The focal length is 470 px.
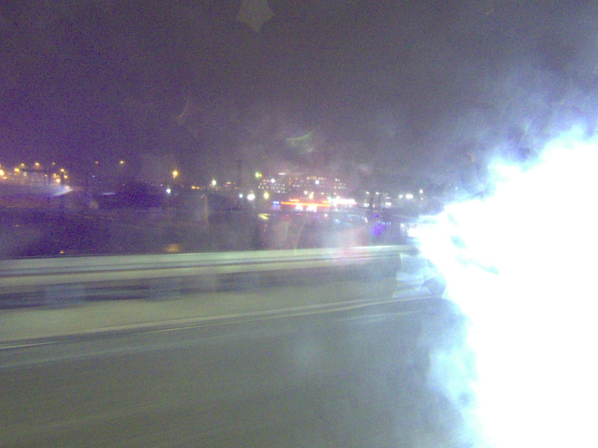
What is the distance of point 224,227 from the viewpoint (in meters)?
10.1

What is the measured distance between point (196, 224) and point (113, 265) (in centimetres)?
376

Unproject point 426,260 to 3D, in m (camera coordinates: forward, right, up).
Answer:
(10.94, 2.79, -0.77)

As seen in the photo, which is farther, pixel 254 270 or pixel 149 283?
pixel 254 270

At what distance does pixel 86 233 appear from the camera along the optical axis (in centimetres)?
838

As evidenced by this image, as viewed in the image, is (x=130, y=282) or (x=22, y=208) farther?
(x=22, y=208)

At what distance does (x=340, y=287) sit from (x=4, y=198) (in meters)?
5.78

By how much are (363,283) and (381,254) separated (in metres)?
0.64

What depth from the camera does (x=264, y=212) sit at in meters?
10.6

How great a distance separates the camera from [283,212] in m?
10.9

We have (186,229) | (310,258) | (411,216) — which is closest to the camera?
(310,258)

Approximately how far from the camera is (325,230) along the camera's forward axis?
11.8 metres

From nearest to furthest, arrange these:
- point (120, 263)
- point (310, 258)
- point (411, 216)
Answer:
point (120, 263) < point (310, 258) < point (411, 216)

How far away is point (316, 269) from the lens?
8.82 metres

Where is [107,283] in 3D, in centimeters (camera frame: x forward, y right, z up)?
(680, -284, -86)

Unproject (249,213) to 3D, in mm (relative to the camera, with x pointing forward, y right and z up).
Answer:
(10347, -1098, 234)

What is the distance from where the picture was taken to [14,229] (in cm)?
763

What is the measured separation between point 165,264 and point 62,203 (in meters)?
3.24

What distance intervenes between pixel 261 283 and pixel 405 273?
3116 millimetres

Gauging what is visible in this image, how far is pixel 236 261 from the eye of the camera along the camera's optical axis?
22.5 feet

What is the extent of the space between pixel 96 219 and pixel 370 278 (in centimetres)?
511

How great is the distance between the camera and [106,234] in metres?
8.56

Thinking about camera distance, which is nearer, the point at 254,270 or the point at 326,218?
the point at 254,270
